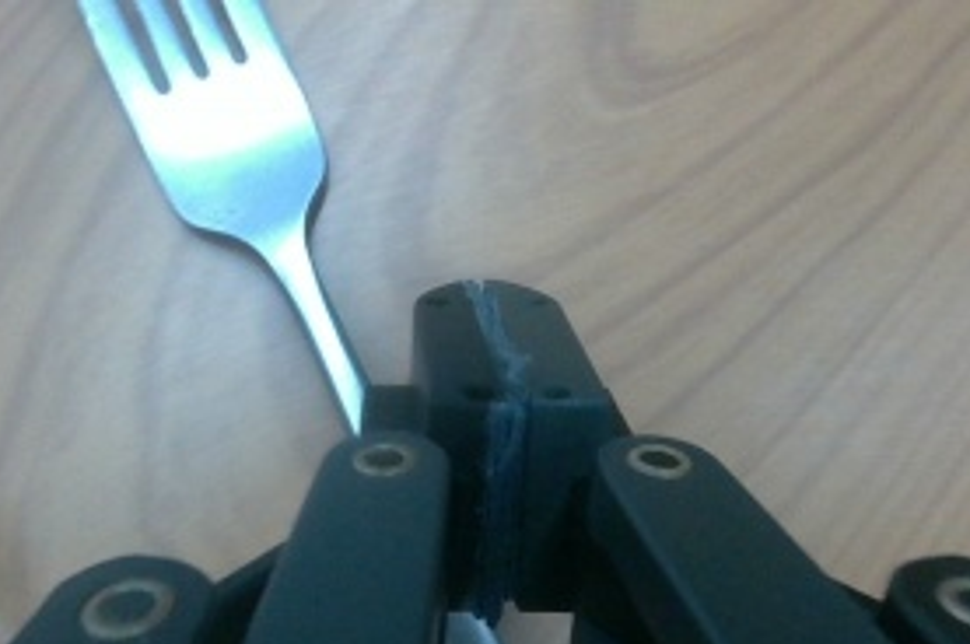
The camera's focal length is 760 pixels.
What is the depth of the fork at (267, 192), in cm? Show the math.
True size ≈ 2.1 cm
Edges: (196, 226), (326, 166)
Apparent size = √((326 - 196)² + (226 - 166)²) = 143 px
Distance = focal length × true size / apparent size = 760 × 2.1 / 143 = 11.2 cm
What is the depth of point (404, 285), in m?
0.11
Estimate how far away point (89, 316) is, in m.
0.11
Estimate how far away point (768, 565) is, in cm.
6.4
